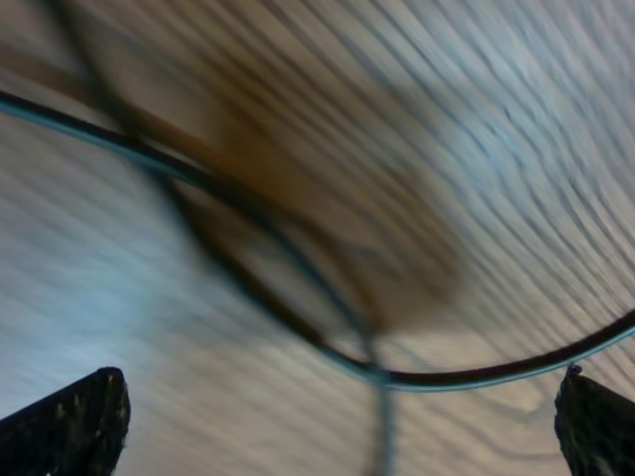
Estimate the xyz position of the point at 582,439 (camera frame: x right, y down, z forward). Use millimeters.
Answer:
(52, 39, 82)

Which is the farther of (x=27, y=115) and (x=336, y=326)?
(x=336, y=326)

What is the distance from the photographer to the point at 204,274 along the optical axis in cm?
12.1

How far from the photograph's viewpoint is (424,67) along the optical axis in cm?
10.0

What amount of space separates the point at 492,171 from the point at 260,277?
0.067 m

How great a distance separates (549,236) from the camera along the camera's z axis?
0.391 feet

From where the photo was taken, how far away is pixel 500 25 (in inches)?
3.81

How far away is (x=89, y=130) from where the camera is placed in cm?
10.5

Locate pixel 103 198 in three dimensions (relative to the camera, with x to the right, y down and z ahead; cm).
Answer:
(-5.2, -1.0, 11.2)

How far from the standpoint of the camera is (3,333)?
5.02 inches

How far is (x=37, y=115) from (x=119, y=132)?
0.057ft

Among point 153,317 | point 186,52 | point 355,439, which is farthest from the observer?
point 355,439

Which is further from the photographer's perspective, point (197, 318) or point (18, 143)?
point (197, 318)

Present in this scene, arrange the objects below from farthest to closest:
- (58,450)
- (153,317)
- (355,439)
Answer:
1. (355,439)
2. (153,317)
3. (58,450)

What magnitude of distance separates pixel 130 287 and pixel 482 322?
0.331ft

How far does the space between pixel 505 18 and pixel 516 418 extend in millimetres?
126

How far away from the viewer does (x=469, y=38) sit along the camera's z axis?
0.098m

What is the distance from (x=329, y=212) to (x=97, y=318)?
7.1cm

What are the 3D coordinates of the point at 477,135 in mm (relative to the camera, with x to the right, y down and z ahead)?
(40, -25, 107)

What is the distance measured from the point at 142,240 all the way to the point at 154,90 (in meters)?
0.038

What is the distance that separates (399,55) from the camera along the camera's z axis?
99 millimetres

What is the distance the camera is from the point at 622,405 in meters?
0.073

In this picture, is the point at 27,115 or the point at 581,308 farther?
the point at 581,308
